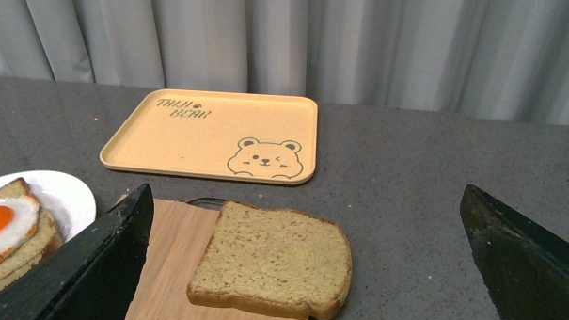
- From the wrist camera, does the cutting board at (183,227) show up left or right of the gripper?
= left
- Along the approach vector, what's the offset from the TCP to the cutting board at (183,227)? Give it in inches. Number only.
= 8.3
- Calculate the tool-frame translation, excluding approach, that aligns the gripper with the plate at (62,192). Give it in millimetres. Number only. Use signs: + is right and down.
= (-260, 244)
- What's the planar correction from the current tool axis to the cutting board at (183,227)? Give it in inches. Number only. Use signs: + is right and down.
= (-4.0, 9.6)
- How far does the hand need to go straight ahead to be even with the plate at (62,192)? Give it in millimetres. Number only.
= 265
